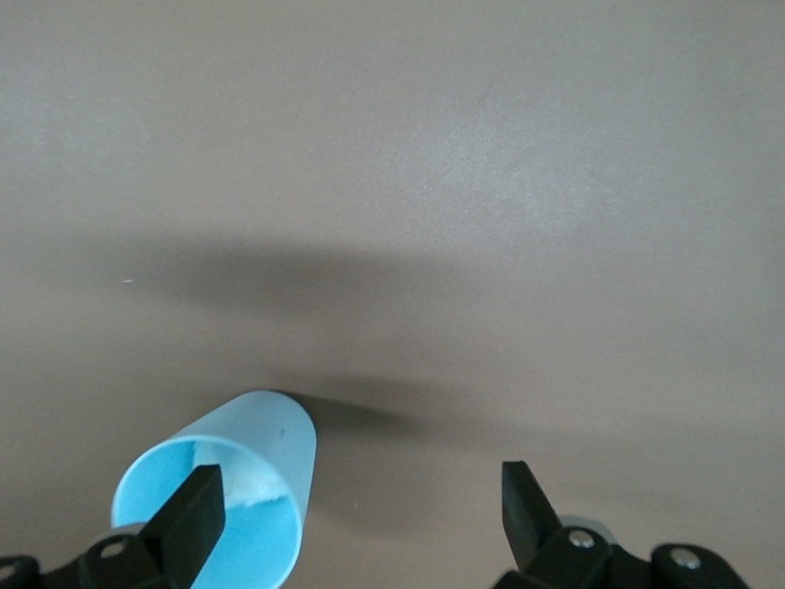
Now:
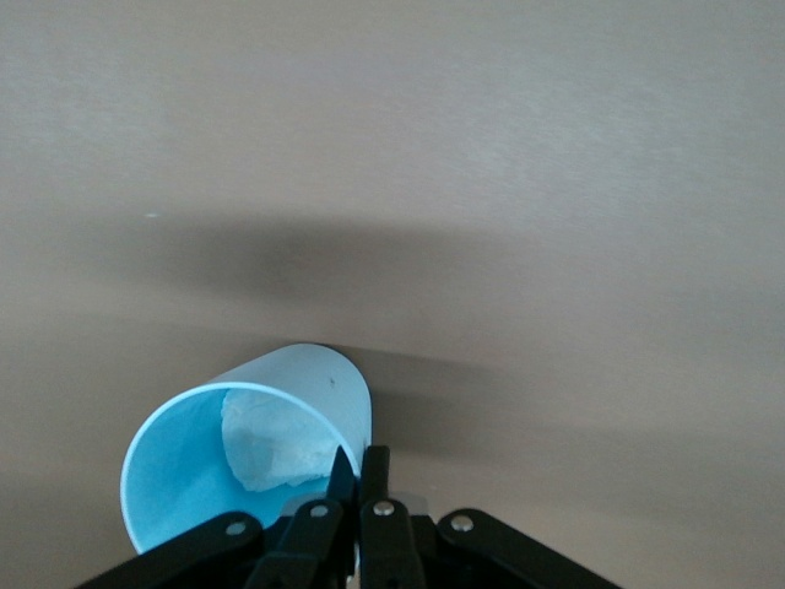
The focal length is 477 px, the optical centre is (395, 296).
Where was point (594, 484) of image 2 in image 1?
[485, 499]
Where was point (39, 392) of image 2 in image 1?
[23, 424]
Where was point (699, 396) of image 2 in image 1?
[563, 429]
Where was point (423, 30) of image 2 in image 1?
[349, 147]
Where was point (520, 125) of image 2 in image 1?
[422, 220]
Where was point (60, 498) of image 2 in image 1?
[35, 517]
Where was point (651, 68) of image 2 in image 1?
[518, 182]
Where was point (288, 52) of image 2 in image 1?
[244, 158]
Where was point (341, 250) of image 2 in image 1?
[283, 311]
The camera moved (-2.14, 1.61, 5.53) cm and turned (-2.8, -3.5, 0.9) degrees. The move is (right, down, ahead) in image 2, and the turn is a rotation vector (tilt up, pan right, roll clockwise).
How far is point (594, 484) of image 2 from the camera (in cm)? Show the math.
Same point in image 1: (485, 499)
Lens distortion: small
With the camera's turn undone = (485, 499) rotated by (2.8, 3.5, -0.9) degrees = (517, 473)
Shift in x = 517 - 594 = -77 px
Pixels from centre = 517 - 395 = 122 px
Depth = (focal length · move right - pixels from centre · move ahead) / shift = (477 · (-2.14) - 122 · 5.53) / (-77) = (-1020.78 - 674.66) / (-77) = -1695.44 / (-77) = 22.0 cm
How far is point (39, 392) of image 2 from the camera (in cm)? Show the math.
Same point in image 1: (23, 424)
Lens distortion: small
With the camera's turn undone = (23, 424) rotated by (2.8, 3.5, -0.9) degrees = (73, 400)
Shift in x = 73 - 39 = 34 px
Pixels from centre = 73 - 395 = -322 px
Depth = (focal length · move right - pixels from centre · move ahead) / shift = (477 · (-2.14) - (-322) · 5.53) / 34 = (-1020.78 - (-1780.66)) / 34 = 759.88 / 34 = 22.3 cm
